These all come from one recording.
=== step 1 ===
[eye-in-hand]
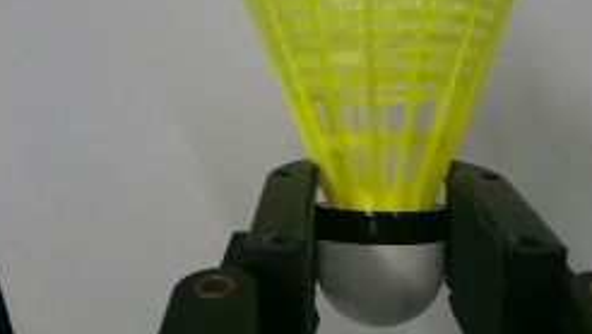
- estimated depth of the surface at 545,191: 15.8 centimeters
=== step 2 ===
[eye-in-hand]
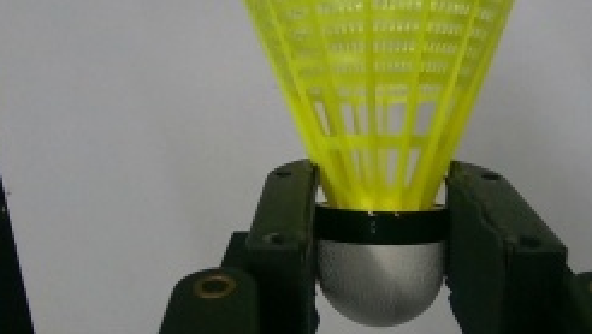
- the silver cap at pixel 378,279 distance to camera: 8.7 centimeters
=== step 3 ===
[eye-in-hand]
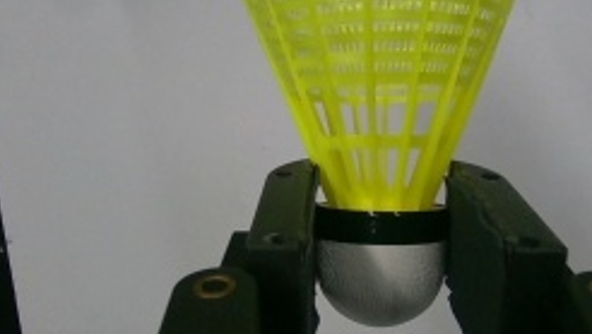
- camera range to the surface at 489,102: 25.6 centimeters
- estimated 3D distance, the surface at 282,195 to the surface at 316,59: 2.3 centimeters
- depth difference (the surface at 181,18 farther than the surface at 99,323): 5.9 centimeters
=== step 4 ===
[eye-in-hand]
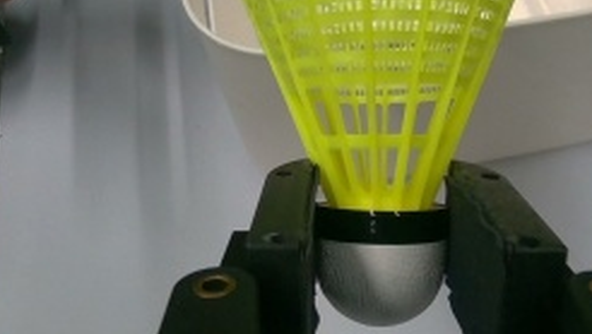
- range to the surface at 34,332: 29.4 centimeters
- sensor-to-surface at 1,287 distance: 30.5 centimeters
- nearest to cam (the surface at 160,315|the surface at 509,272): the surface at 509,272
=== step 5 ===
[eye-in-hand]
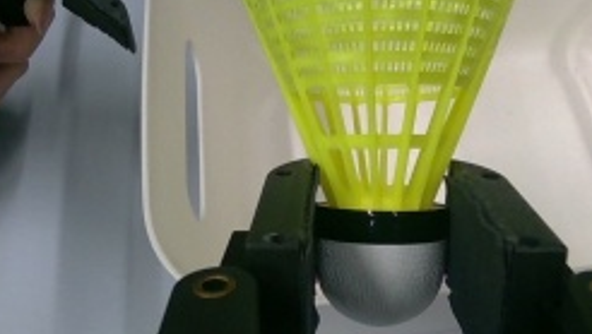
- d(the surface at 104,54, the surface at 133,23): 3.1 centimeters
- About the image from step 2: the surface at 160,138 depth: 24.5 centimeters
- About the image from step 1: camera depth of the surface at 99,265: 18.1 centimeters
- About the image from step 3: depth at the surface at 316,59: 8.5 centimeters
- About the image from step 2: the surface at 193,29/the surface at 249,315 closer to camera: the surface at 249,315
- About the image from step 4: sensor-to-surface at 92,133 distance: 34.4 centimeters
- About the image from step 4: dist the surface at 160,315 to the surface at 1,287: 9.4 centimeters
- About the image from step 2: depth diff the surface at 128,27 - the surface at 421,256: 18.2 centimeters
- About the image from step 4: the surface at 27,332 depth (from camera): 29.4 centimeters
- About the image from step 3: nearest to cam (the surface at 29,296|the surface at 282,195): the surface at 282,195
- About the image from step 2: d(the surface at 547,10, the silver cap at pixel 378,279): 20.4 centimeters
